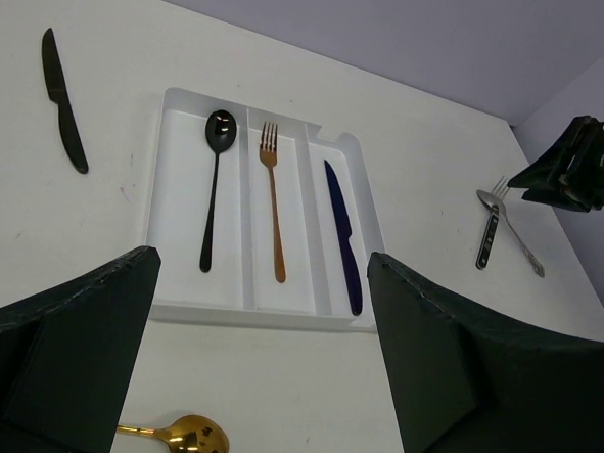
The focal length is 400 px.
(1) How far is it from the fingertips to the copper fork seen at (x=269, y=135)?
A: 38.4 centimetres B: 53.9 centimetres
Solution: A
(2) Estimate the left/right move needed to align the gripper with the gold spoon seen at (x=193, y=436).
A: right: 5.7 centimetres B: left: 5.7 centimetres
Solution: B
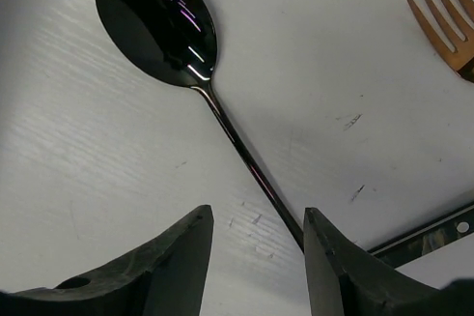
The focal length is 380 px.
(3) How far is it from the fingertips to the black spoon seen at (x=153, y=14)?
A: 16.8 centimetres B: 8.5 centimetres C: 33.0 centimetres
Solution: B
